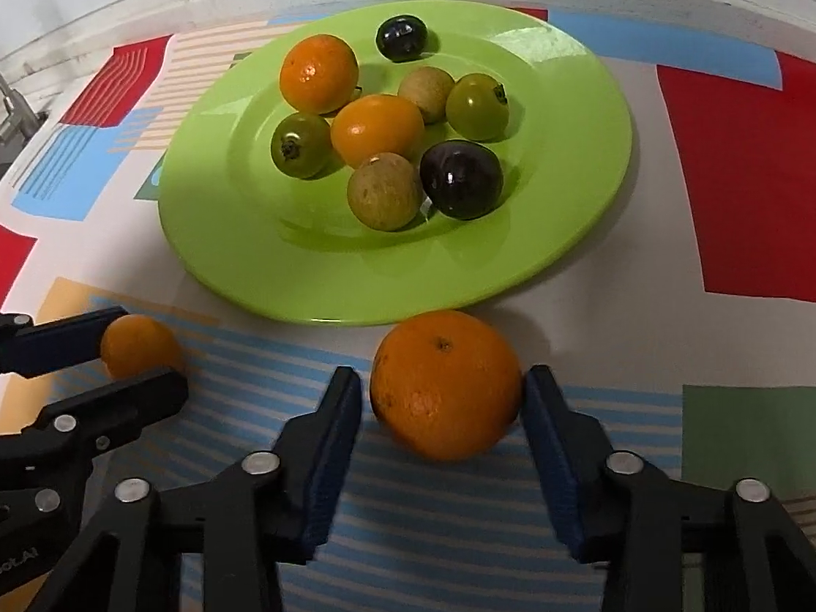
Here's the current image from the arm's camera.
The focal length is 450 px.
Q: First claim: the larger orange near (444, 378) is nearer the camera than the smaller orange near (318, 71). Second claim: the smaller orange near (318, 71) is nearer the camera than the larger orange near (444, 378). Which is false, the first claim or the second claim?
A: The second claim.
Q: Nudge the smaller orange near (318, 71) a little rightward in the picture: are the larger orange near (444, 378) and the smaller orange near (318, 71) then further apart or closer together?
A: Closer together.
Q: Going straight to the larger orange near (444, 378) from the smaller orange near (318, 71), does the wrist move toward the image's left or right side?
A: Right.
